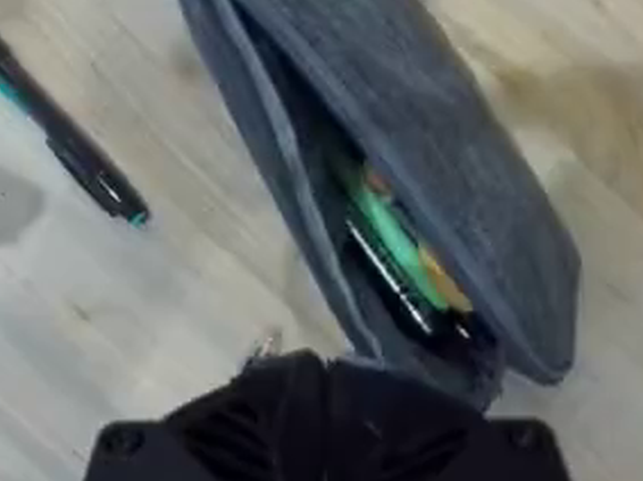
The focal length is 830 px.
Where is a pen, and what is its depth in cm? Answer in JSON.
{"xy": [78, 155], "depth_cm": 37.8}
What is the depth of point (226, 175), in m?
0.38
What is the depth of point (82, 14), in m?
0.37
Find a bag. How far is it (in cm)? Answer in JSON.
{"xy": [341, 76], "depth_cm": 25.9}
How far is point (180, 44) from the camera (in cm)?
36.5
